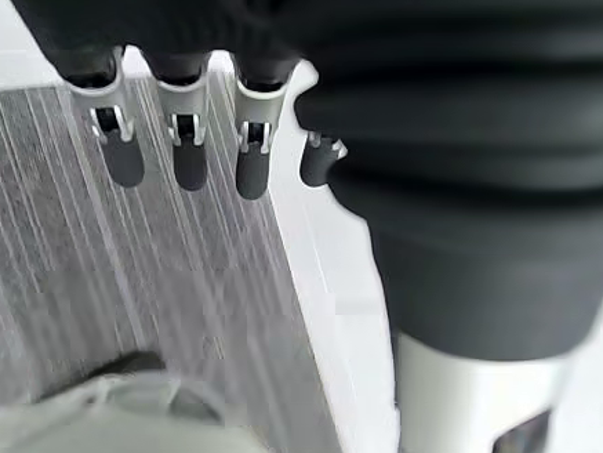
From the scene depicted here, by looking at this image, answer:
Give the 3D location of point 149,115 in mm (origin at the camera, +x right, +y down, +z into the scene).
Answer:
(-235, -171, 664)

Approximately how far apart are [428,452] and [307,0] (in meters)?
0.072

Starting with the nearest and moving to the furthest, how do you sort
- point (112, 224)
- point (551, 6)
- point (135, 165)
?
point (551, 6)
point (135, 165)
point (112, 224)

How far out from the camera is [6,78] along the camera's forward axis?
0.551m

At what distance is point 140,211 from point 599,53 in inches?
25.39

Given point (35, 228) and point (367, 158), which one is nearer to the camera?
point (367, 158)

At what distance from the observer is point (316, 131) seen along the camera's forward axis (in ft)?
0.223

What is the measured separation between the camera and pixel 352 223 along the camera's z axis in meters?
0.565

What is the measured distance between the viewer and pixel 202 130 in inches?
6.56

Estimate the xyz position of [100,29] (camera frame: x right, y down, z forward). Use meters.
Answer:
(-0.037, -0.036, 0.080)

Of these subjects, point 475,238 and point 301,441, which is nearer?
point 475,238

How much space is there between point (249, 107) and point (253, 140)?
0.017 m

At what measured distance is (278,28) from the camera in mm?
65

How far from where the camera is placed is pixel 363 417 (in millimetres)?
649

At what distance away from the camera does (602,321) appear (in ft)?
1.089

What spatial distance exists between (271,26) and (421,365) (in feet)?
0.180

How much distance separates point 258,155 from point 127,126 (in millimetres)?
49

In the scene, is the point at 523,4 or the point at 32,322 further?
the point at 32,322

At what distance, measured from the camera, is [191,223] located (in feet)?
2.186

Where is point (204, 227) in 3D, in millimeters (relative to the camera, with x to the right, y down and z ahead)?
(-155, 1, 677)

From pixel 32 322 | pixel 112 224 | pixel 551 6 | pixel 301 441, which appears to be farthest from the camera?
pixel 301 441

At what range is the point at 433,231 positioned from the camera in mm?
55

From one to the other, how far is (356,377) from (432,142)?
25.15 inches
